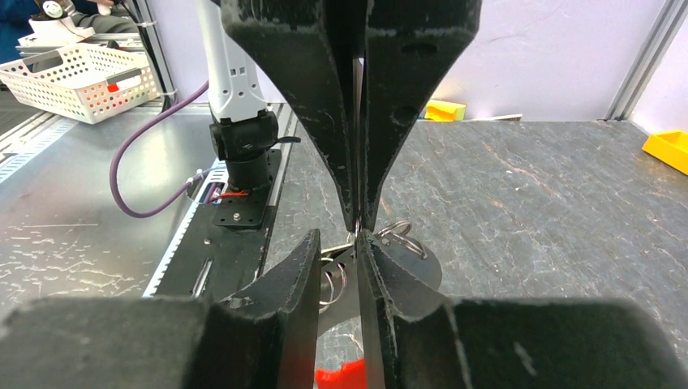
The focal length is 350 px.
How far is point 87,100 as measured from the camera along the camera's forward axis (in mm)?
702

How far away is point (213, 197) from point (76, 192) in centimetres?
22.5

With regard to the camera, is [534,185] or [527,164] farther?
[527,164]

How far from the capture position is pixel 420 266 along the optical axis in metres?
0.169

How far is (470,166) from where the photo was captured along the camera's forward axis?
1.999 feet

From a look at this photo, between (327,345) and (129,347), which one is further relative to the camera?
(327,345)

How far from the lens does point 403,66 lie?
0.263 ft

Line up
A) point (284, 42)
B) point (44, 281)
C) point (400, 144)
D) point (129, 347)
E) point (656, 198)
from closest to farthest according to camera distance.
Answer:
point (129, 347) → point (284, 42) → point (400, 144) → point (44, 281) → point (656, 198)

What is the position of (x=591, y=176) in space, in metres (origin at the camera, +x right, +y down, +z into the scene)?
(0.419, -0.032, 0.584)

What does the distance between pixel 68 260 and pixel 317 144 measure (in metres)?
0.485

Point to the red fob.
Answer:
(341, 377)

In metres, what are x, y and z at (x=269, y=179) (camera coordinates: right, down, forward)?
(-0.115, -0.026, 0.558)

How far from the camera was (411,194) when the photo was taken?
552 millimetres

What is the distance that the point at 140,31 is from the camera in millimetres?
698

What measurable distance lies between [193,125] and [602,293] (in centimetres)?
74.1

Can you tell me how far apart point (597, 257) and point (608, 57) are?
51.4 centimetres

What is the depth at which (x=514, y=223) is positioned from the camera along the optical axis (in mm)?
499

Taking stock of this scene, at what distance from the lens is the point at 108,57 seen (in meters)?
0.888
